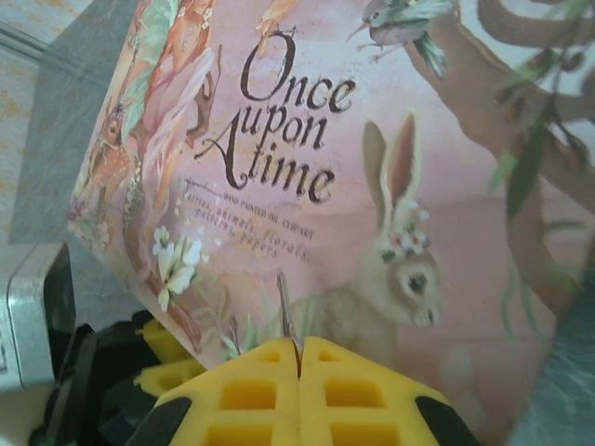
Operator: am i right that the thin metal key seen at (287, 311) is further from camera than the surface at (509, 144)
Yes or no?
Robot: yes
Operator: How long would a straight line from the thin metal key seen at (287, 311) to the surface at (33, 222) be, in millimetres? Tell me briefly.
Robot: 559 mm
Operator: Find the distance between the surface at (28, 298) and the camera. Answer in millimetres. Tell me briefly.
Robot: 116 mm, roughly.
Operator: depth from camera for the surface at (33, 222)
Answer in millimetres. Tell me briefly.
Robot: Depth: 519 mm.
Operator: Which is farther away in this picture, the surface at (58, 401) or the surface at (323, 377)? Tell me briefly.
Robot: My answer is the surface at (58, 401).
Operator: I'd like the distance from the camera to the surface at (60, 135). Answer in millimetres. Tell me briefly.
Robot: Looks like 511 mm.
